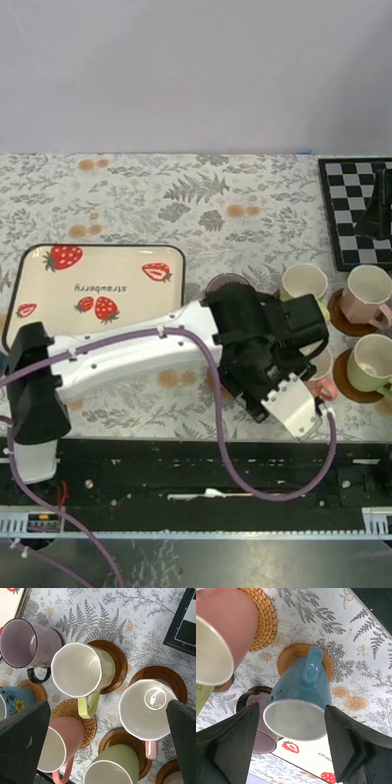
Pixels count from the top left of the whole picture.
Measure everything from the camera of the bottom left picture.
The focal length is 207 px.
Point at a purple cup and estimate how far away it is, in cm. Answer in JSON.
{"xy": [22, 643], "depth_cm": 43.2}
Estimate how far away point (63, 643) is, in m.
0.445
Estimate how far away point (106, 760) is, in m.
0.312
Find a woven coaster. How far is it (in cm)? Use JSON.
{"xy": [90, 730], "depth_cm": 43.0}
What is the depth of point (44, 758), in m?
0.365
